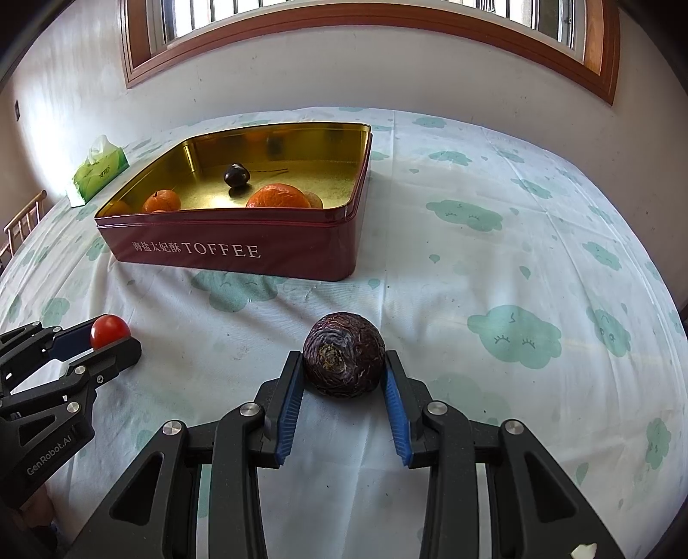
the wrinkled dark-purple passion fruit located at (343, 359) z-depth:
10 cm
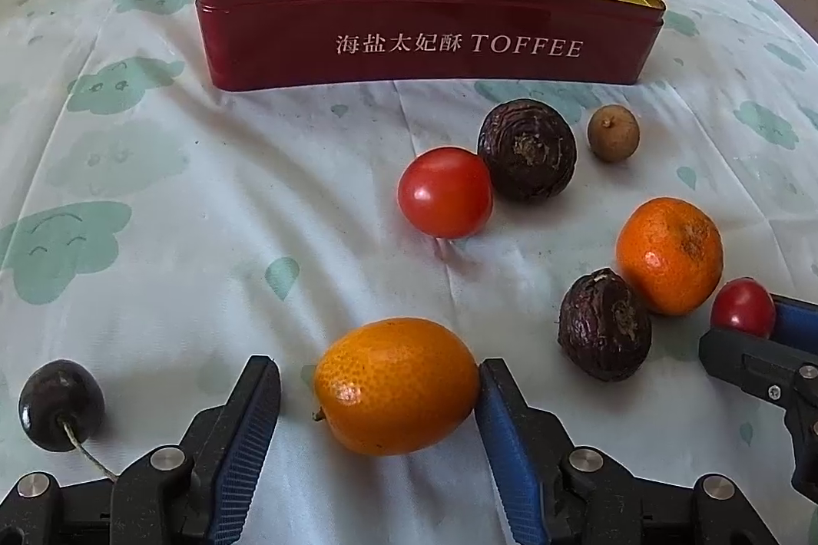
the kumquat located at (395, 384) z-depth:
10 cm
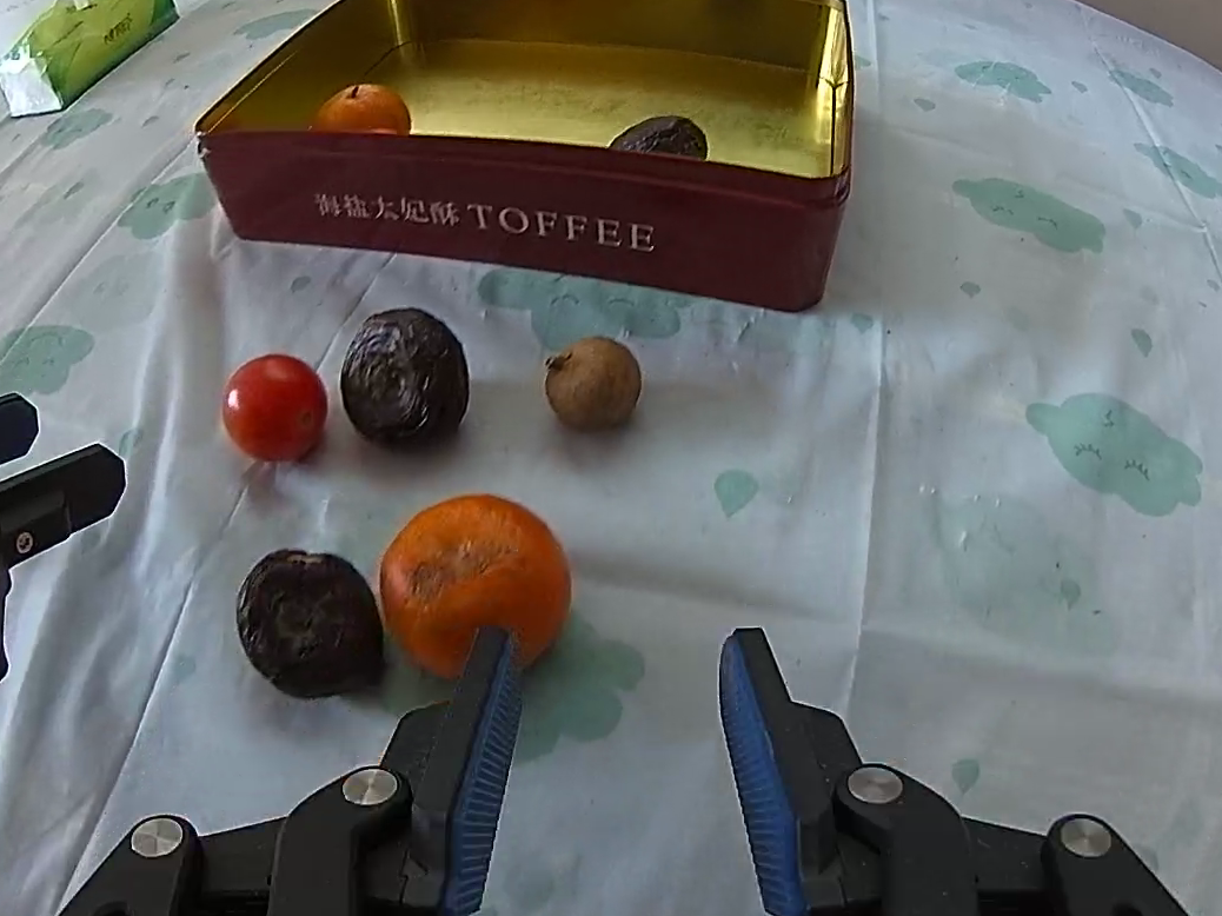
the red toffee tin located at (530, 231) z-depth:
22 cm
